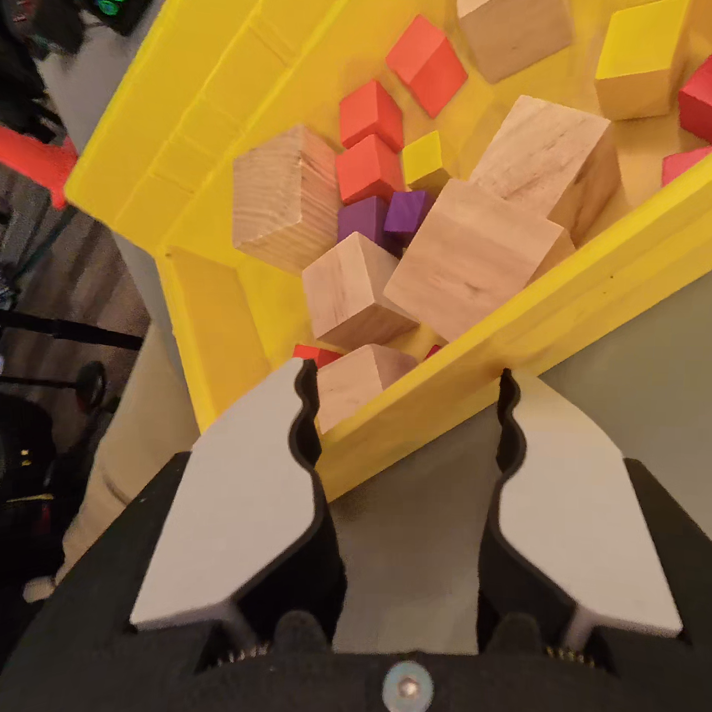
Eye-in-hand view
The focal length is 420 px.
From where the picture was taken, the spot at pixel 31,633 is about 60 millimeters away.
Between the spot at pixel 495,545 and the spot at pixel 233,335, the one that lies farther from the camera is the spot at pixel 233,335.
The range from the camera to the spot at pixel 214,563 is 67 millimeters.
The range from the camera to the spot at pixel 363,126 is 227 millimeters.
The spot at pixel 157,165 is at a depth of 251 millimeters.
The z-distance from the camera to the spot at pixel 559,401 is 101 millimeters.
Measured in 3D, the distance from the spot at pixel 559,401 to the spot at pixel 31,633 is 107 millimeters.
